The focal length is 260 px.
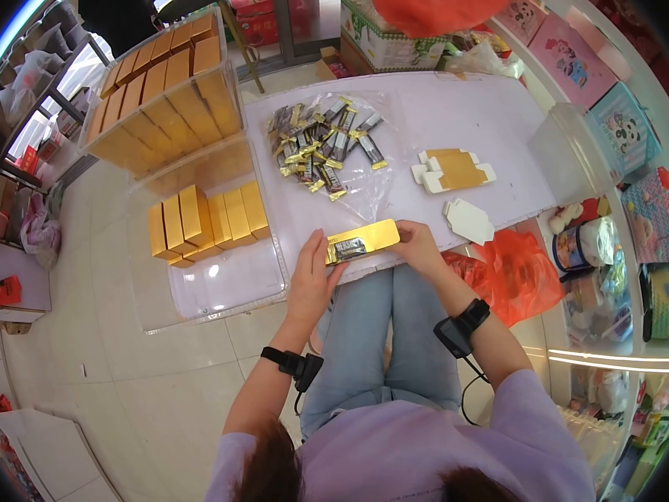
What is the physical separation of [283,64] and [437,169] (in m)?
1.25

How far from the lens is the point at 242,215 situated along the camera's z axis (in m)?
0.43

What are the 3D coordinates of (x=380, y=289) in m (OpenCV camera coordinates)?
(0.090, 0.075, 0.492)

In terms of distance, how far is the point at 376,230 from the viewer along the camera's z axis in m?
0.42

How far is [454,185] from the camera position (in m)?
0.48

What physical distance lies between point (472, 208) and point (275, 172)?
0.42 meters

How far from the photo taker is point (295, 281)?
0.41 metres

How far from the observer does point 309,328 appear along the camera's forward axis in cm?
40.4

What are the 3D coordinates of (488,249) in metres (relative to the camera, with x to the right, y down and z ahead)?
(0.654, -0.006, 0.947)

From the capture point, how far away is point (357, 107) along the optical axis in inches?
20.72

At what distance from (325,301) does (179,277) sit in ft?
0.99

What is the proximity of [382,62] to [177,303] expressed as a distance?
1038 mm

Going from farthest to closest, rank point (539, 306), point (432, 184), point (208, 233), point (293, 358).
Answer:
point (539, 306)
point (432, 184)
point (208, 233)
point (293, 358)

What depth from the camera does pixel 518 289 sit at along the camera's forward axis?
0.84 meters

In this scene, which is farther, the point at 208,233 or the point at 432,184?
the point at 432,184

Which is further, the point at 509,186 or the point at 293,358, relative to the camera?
the point at 509,186

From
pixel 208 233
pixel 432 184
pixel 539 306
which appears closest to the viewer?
pixel 208 233

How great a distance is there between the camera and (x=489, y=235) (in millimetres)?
472

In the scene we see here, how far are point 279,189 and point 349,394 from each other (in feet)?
1.44

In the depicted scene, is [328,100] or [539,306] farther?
[539,306]

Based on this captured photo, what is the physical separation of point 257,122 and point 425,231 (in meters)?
0.43

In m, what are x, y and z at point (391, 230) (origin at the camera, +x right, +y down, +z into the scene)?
(0.096, -0.035, 0.424)

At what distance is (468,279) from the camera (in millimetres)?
820
